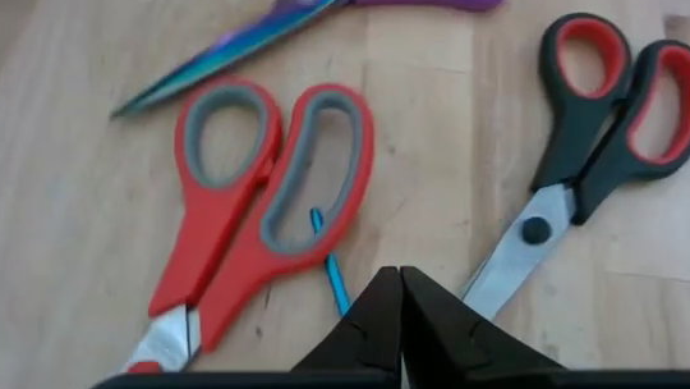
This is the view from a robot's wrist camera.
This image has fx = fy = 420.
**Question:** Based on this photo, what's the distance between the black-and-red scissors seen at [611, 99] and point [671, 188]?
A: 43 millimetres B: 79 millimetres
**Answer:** A: 43 millimetres

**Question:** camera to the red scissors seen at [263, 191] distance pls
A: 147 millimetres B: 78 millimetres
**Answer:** A: 147 millimetres

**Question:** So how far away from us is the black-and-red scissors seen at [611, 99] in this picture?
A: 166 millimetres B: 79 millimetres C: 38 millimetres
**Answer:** A: 166 millimetres

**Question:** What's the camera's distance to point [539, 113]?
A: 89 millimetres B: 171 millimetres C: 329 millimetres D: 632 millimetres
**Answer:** B: 171 millimetres

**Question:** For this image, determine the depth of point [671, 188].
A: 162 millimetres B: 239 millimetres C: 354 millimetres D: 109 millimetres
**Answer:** A: 162 millimetres

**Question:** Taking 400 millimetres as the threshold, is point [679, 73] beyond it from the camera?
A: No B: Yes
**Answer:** A: No

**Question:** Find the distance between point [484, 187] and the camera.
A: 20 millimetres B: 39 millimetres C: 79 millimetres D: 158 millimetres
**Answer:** D: 158 millimetres

